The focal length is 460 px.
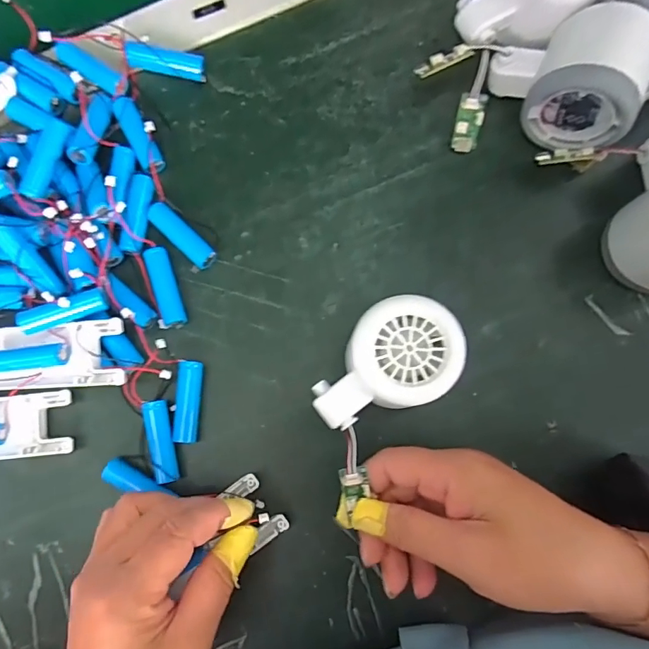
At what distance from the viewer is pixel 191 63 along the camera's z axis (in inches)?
12.36

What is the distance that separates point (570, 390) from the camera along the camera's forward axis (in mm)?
289

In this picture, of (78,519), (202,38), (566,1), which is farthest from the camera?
(202,38)

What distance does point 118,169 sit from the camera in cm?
29.9

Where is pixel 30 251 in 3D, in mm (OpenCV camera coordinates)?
(-178, -43, 268)

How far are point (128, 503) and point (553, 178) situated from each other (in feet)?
1.071

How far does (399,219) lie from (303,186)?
0.219ft

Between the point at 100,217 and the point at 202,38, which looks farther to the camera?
the point at 202,38

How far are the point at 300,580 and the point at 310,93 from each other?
1.034ft

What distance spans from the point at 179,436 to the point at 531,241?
25.3cm

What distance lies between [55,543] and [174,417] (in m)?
0.110

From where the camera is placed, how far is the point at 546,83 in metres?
0.285

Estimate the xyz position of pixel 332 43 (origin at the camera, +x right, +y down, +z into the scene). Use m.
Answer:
(0.003, -0.187, 0.333)

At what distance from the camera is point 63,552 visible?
26.2cm

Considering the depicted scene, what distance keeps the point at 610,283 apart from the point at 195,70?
29.9 centimetres

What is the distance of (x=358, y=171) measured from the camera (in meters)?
0.315

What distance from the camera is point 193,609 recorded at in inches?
8.01

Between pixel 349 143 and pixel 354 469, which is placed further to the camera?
pixel 349 143

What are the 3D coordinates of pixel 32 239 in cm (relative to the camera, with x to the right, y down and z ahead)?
(-17.9, -5.1, 27.2)

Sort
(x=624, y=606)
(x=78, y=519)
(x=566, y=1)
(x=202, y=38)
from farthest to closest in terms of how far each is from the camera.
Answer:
(x=202, y=38)
(x=566, y=1)
(x=78, y=519)
(x=624, y=606)

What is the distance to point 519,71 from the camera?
30.2 centimetres

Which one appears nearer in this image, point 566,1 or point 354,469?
point 354,469

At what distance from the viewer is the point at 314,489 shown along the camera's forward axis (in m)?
0.276
